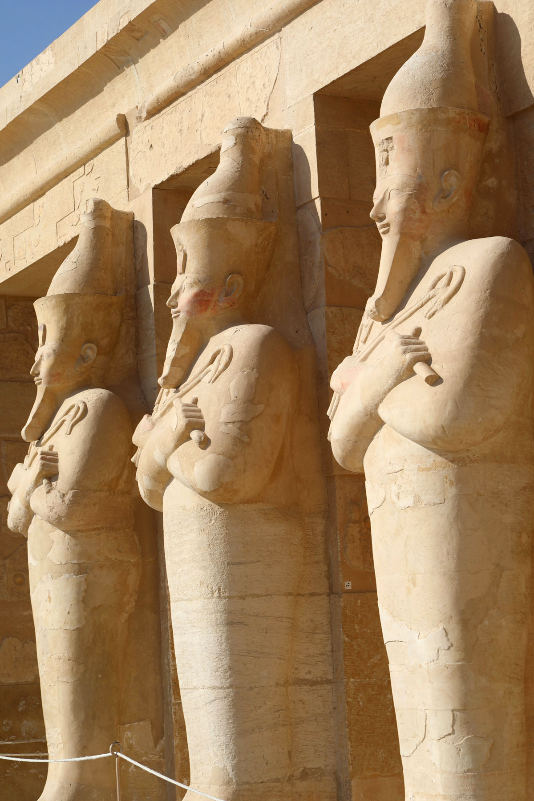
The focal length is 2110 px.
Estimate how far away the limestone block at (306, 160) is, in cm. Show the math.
Edges: (303, 131), (307, 202)
True span ≈ 30.7 cm
Span in pixels = √((307 − 303)² + (202 − 131)²) = 71 px
Distance = focal length × true span / span in pixels = 2110 × 30.7 / 71 = 912.4 cm
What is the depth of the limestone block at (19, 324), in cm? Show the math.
Edges: (24, 298), (34, 351)
True span ≈ 37.5 cm
Span in pixels = √((34 − 24)² + (351 − 298)²) = 54 px
Distance = focal length × true span / span in pixels = 2110 × 37.5 / 54 = 1465.3 cm
